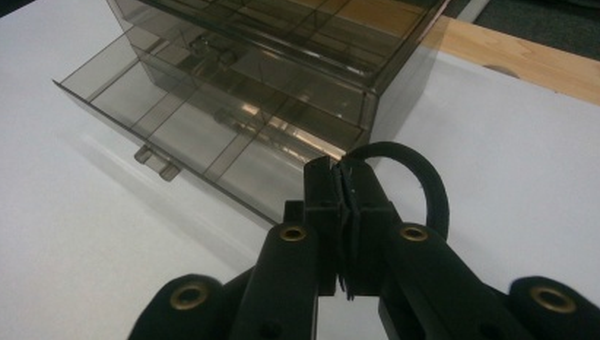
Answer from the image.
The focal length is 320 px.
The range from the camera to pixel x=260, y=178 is 25.7cm.
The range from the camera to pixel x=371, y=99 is 16.1cm.
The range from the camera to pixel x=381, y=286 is 8.0cm.
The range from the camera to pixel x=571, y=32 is 131.1cm.
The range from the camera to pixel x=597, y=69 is 33.2cm.
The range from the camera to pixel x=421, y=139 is 27.1cm.
